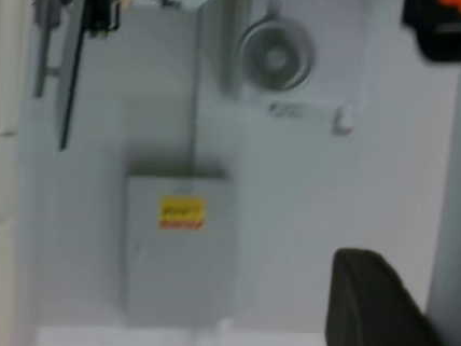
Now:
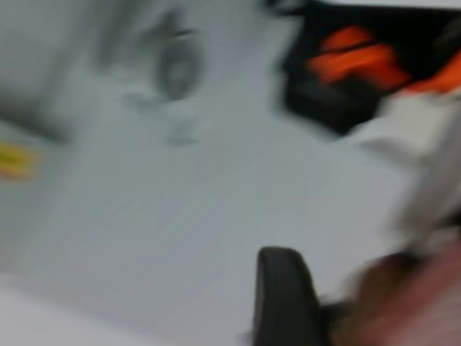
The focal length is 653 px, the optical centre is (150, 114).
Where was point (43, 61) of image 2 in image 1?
[173, 112]
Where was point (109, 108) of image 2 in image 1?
[251, 133]
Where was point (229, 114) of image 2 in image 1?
[375, 94]
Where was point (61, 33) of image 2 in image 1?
[180, 80]
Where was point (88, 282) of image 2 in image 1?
[298, 313]
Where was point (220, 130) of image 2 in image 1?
[372, 114]
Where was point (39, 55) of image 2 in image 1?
[167, 108]
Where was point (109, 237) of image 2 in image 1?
[301, 260]
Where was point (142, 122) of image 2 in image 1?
[289, 134]
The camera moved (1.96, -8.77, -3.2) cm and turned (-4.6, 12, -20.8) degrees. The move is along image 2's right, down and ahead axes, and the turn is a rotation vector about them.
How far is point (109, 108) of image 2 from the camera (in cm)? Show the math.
Same point in image 1: (251, 133)
Lens distortion: small
Without the rotation = (251, 133) rotated by (4.6, -12, 20.8) degrees = (113, 91)
Parallax in y = 91 - 108 = -17 px
Pixels from centre = 91 - 114 = -23 px
Depth = (focal length * move down - pixels from centre * move ahead) / parallax = (653 * (-8.77) - (-23) * (-3.2)) / (-17) = (-5726.81 - 73.6) / (-17) = -5800.41 / (-17) = 341.2 cm
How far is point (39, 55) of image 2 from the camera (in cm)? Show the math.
Same point in image 1: (167, 108)
Lens distortion: small
Without the rotation = (167, 108) rotated by (4.6, -12, 20.8) degrees = (42, 37)
Parallax in y = 37 - 55 = -18 px
Pixels from centre = 37 - 114 = -77 px
Depth = (focal length * move down - pixels from centre * move ahead) / parallax = (653 * (-8.77) - (-77) * (-3.2)) / (-18) = (-5726.81 - 246.4) / (-18) = -5973.21 / (-18) = 331.8 cm
